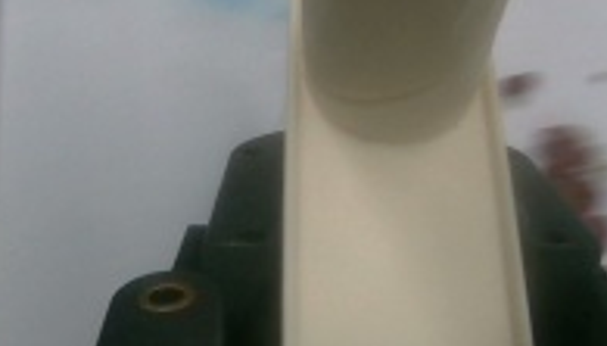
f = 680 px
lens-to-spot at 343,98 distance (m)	0.090
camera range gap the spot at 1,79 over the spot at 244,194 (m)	0.143
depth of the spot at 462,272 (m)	0.078
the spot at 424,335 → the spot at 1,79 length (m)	0.204
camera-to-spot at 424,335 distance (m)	0.074
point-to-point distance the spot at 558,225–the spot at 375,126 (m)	0.027
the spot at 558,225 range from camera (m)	0.086
